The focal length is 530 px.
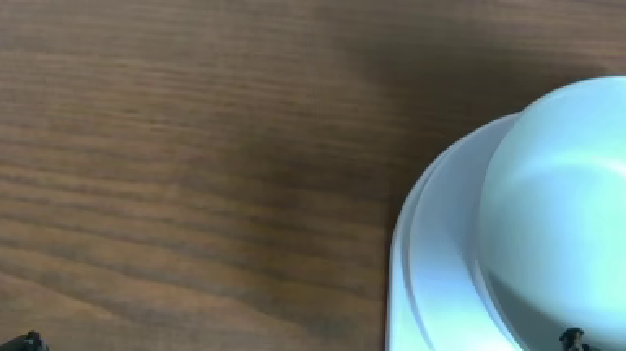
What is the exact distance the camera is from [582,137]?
21.5 cm

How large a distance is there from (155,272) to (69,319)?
0.045 m

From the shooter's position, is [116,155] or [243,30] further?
[243,30]

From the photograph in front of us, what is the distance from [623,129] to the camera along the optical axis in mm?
209

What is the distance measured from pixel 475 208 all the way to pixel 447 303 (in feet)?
0.140

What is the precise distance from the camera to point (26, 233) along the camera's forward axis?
25.9 cm

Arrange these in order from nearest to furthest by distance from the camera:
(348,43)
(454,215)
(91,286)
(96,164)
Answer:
1. (454,215)
2. (91,286)
3. (96,164)
4. (348,43)

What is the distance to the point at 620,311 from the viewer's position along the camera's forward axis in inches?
8.15

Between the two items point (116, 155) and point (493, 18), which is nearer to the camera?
point (116, 155)

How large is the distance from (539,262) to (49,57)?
271 mm

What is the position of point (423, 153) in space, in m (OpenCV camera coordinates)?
(0.057, -0.011, 0.274)

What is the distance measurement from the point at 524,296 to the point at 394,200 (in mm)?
79

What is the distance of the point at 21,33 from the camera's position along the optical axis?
0.981 ft

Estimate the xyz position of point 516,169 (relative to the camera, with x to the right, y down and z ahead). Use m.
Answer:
(0.084, -0.002, 0.218)

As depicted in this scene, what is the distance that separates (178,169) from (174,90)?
1.82 inches

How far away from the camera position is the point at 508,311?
7.96 inches

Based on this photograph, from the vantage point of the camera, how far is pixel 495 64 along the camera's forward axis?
11.49 inches

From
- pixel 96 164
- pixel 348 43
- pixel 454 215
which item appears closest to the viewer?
pixel 454 215

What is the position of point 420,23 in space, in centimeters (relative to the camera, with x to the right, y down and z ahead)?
(6.1, -8.6, 30.1)

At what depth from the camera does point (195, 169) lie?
271mm

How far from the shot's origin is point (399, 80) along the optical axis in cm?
28.8

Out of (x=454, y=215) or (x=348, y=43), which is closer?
(x=454, y=215)
